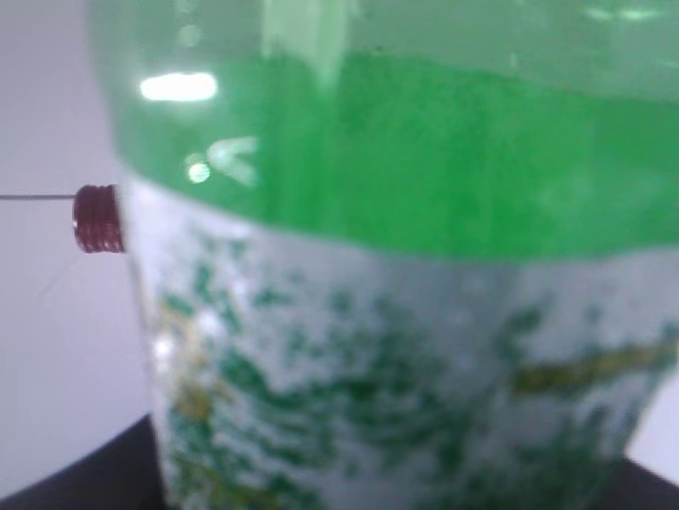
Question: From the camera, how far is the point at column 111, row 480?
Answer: about 67 mm

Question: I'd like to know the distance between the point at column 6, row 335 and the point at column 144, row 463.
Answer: about 378 mm

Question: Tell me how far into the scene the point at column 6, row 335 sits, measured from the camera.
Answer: about 379 mm

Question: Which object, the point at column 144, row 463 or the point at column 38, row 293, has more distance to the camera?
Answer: the point at column 38, row 293

